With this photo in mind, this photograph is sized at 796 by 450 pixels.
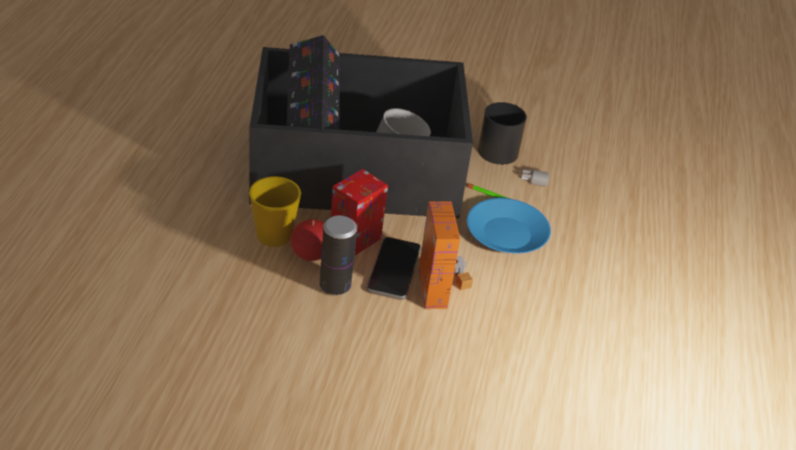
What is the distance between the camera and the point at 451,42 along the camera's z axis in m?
2.315

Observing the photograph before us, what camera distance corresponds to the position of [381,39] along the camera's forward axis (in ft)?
7.528

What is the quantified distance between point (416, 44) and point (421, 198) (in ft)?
1.973

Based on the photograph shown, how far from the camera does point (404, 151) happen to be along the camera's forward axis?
1.744m

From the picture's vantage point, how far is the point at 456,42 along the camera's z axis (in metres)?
2.317

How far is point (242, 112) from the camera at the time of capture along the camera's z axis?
2.028m

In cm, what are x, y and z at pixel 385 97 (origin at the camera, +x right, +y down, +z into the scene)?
(-2.5, -24.8, 196.6)

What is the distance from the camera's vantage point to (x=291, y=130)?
1.712 metres

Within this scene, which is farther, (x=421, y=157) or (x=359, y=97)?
(x=359, y=97)

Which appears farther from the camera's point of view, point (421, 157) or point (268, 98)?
point (268, 98)

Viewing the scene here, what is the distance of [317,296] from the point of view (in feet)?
5.444

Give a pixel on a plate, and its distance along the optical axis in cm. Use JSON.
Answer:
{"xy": [509, 225], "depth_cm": 183.8}

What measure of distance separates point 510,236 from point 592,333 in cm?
25.0

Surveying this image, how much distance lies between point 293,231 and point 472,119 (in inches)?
21.95

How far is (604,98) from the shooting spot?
2.199 meters

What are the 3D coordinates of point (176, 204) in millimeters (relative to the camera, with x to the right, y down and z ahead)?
(-391, -36, 1798)

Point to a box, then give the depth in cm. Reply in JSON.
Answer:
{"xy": [438, 255], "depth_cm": 158.4}

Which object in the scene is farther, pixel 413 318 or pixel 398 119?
pixel 398 119

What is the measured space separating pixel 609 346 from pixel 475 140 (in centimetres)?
57.1
